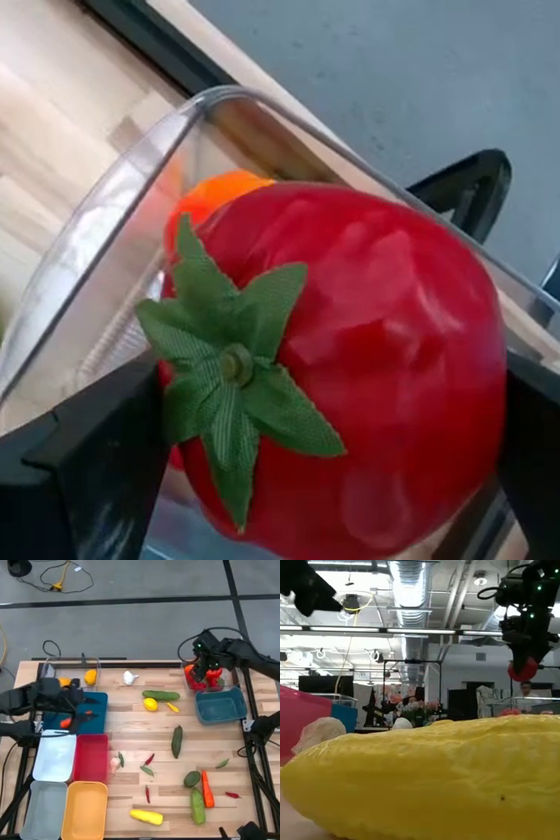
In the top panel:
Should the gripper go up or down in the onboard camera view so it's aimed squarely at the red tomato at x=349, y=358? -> up
